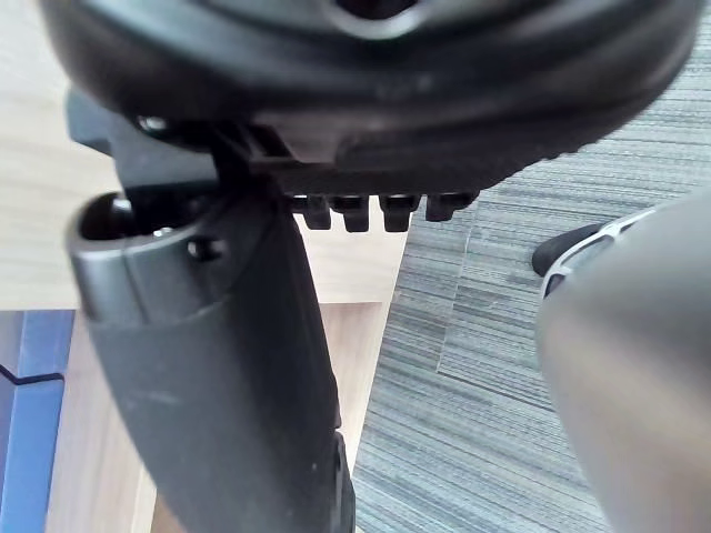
Pixel column 11, row 445 appears at a camera distance of 27.7cm.
Checking pixel column 320, row 352 against pixel column 541, row 214, the farther from the camera turns out to be pixel column 541, row 214.
In the real scene, pixel column 520, row 430 and pixel column 320, row 352 are separated by 58.9cm, point to point.
The distance of pixel column 11, row 445 from pixel column 404, row 380 is about 52.6cm.
In this image, the depth of pixel column 404, row 380 is roughly 63.4cm.
Along the camera's viewing axis, pixel column 520, row 430 is 54.5cm out.
Pixel column 300, row 310 lies at roughly 6.8cm from the camera.
